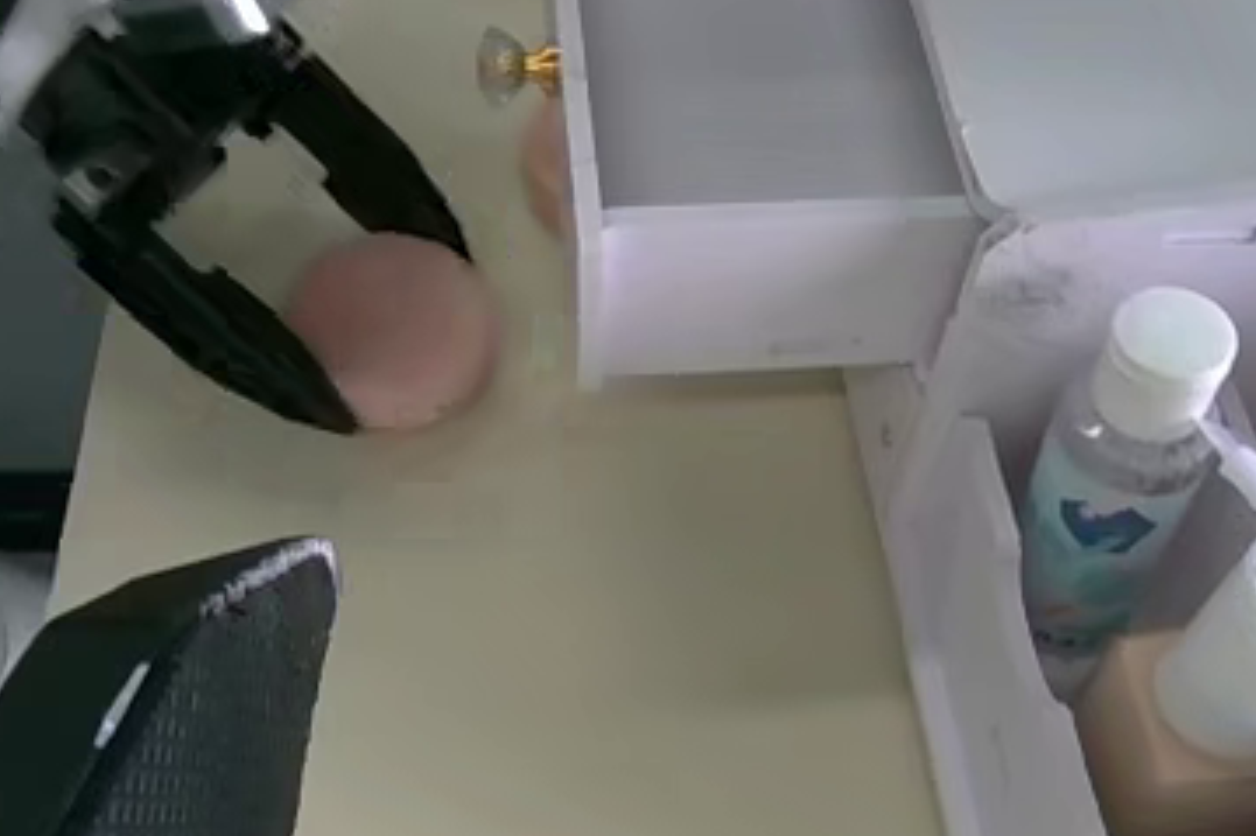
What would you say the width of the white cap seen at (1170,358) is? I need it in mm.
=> roughly 21 mm
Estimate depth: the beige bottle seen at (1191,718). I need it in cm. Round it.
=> roughly 25 cm
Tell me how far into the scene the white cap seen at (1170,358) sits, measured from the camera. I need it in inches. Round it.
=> roughly 10 in
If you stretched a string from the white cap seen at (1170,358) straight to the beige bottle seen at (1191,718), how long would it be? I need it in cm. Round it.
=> roughly 7 cm
